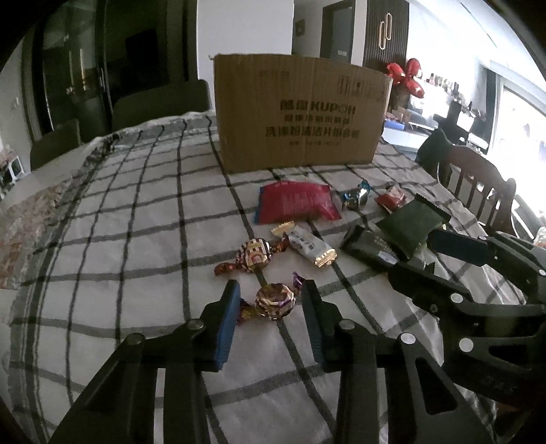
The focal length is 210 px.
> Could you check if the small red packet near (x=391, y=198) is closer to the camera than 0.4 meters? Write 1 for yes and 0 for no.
1
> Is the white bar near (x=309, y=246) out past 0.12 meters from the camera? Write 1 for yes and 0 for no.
1
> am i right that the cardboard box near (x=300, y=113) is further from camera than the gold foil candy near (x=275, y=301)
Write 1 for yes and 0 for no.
1
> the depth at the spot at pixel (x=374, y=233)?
About 0.178 meters
